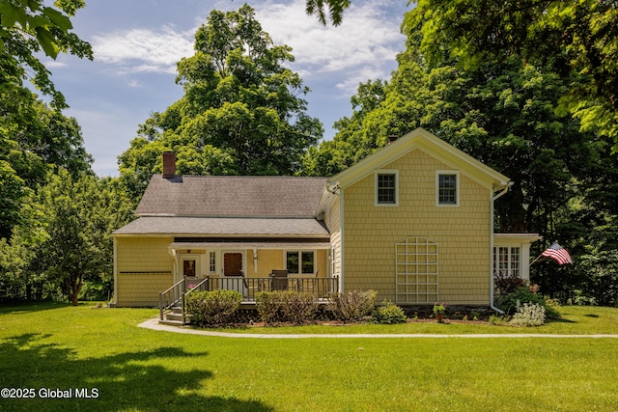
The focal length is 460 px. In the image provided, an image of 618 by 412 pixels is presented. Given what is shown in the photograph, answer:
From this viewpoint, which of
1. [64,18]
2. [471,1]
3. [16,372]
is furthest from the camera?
[16,372]

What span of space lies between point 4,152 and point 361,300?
18159 millimetres

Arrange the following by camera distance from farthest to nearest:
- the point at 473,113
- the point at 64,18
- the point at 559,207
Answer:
the point at 559,207
the point at 473,113
the point at 64,18

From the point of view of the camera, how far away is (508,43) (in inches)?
223

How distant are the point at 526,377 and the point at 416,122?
835 inches

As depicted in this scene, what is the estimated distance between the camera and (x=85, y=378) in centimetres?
799

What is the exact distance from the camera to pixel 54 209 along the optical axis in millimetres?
22500

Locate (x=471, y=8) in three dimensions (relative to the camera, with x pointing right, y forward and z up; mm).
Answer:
(2003, 5625, 2437)

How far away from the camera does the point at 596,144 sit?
2358 cm

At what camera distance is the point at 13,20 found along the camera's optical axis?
9.96 ft

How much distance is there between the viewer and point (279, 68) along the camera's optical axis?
3916 cm

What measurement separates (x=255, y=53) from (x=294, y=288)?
2714cm

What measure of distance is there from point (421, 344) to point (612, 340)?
5.48m

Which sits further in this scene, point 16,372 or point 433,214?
point 433,214

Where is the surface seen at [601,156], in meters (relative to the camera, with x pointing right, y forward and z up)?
(16.84, 26.34, 2.84)

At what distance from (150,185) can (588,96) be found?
2173 centimetres

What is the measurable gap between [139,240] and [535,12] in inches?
714

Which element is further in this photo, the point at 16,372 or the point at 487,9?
the point at 16,372

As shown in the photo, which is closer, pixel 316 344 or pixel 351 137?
pixel 316 344

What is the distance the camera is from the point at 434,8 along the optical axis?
221 inches

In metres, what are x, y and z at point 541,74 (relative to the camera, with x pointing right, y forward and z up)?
(12.02, 23.64, 6.80)

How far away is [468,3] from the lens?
554 centimetres

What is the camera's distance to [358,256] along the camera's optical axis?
54.5 ft
